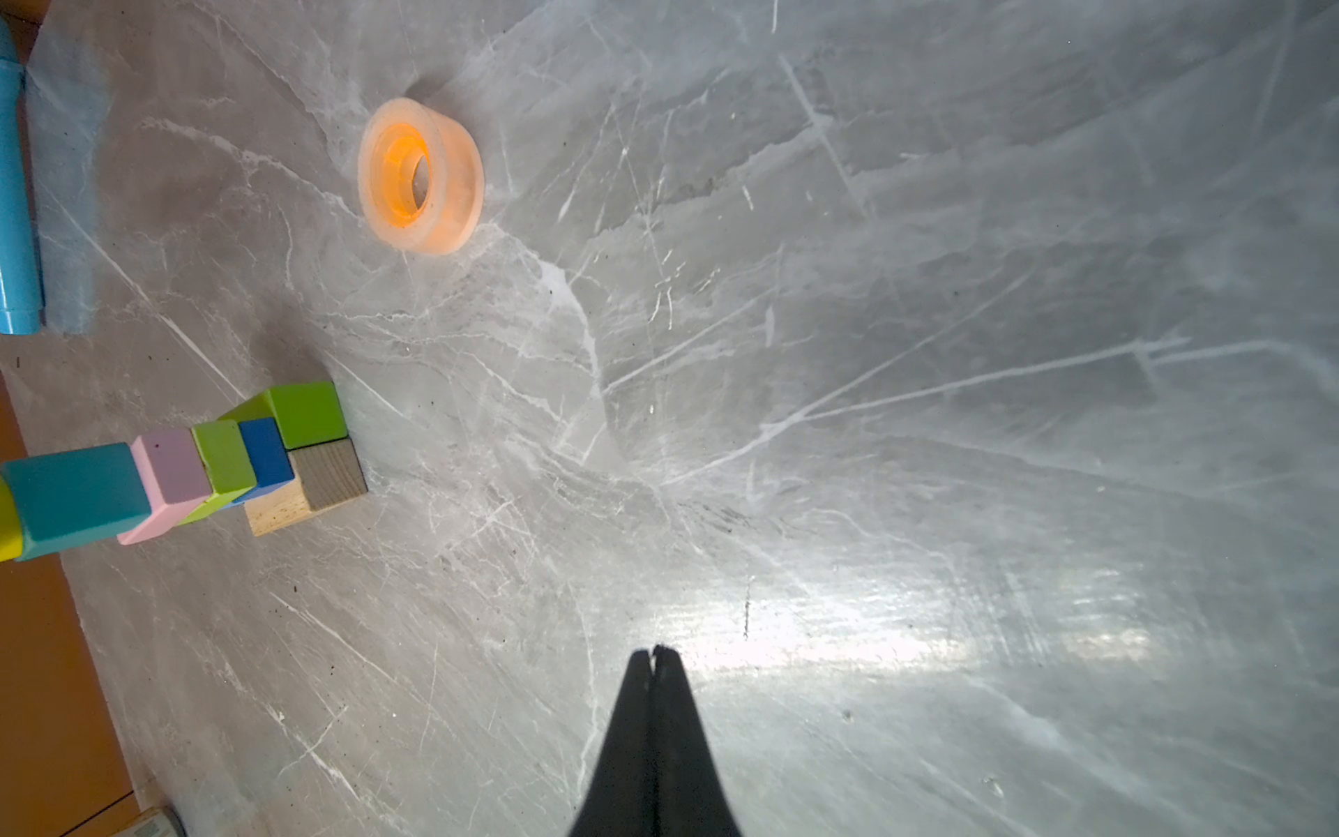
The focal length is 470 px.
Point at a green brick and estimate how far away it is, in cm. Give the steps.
Location: (304, 411)
Edges: (277, 386), (289, 449)
Span in pixels = √((289 − 277)² + (449 − 386)²) = 64 px
Actual span ≈ 3.0 cm
Distance = focal length × actual span ÷ span in pixels = 470 × 3.0 ÷ 64 = 22.0 cm
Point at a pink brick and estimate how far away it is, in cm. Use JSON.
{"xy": [164, 451], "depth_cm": 18.8}
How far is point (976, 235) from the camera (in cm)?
12.1
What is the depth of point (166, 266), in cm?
31.3
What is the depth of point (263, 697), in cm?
33.9
